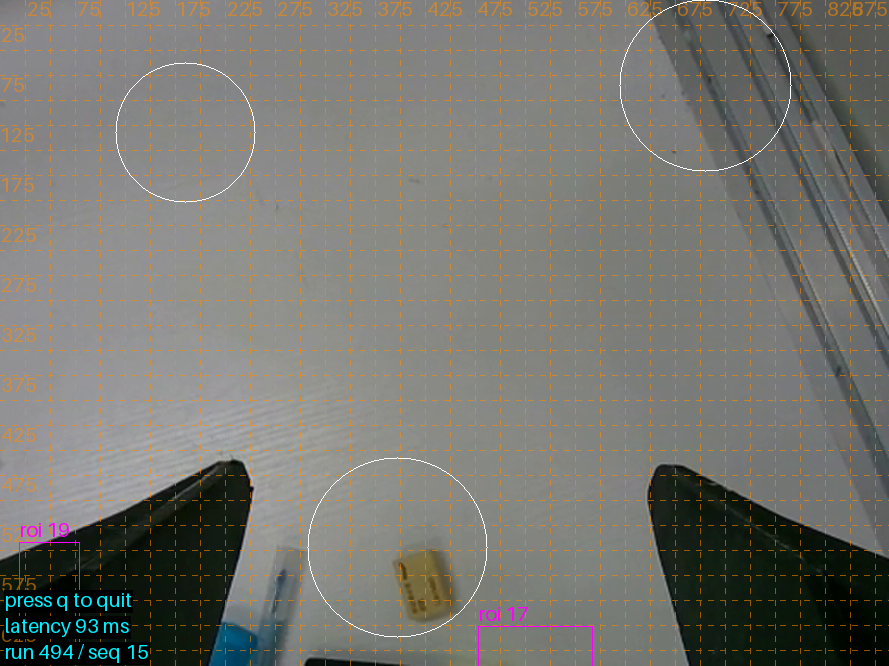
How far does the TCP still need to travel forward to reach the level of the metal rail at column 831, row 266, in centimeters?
23.8 centimeters
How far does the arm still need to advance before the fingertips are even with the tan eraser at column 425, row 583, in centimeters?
7.1 centimeters
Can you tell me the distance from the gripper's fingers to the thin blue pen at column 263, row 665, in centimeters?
25.7 centimeters
